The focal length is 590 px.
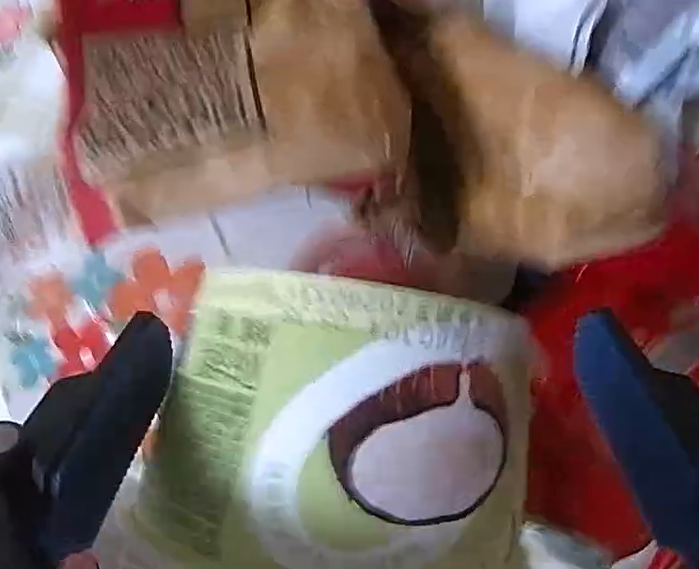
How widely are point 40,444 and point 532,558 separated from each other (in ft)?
0.574

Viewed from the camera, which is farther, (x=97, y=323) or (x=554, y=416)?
(x=97, y=323)

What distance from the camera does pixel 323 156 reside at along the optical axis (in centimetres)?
10.2

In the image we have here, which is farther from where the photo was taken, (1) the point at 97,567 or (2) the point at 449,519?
(1) the point at 97,567

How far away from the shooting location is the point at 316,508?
3.31 inches

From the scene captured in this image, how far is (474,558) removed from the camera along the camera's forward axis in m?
0.089

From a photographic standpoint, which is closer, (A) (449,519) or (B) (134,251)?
(A) (449,519)

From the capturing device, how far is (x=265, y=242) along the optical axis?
0.177 metres

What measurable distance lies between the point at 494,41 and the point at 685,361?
0.101 meters

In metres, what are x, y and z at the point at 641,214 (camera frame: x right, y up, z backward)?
(0.058, 0.012, -0.108)

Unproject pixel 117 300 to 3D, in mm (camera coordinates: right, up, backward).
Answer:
(-71, -7, -172)

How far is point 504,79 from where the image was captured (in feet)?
0.411

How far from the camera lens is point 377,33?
0.118 meters

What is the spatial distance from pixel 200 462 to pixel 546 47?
0.164 m

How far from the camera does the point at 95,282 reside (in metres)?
0.175

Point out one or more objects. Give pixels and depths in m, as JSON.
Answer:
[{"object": "green paper cup", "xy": [347, 442], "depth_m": 0.086}]

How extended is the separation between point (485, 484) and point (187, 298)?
11.0 cm

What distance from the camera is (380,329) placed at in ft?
0.297
